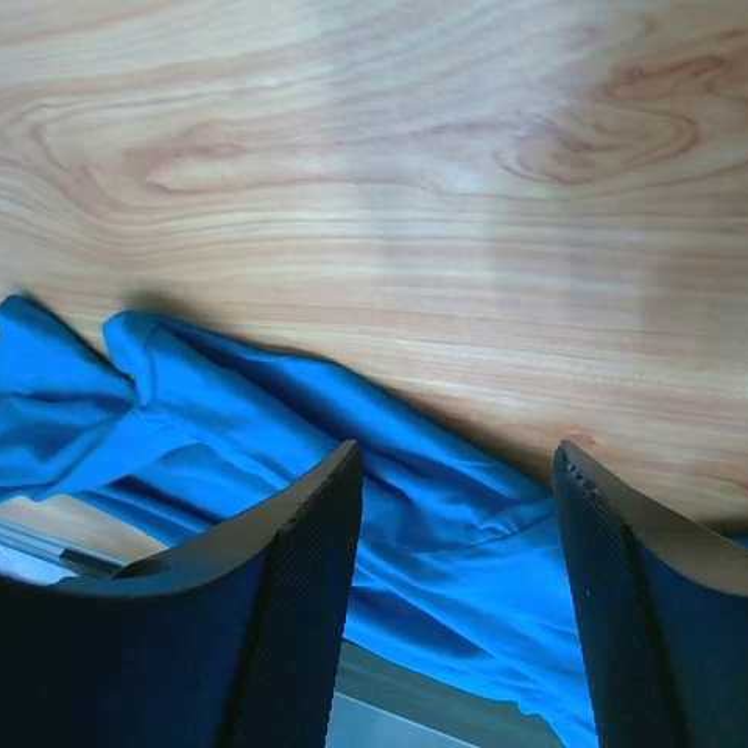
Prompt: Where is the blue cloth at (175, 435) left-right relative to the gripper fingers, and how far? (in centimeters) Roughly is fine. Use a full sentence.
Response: Lining my fingers up with the blue cloth at (175, 435) takes a sideways move of 12 centimeters to the left.

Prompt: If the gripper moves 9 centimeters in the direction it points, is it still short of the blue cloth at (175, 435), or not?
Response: No.

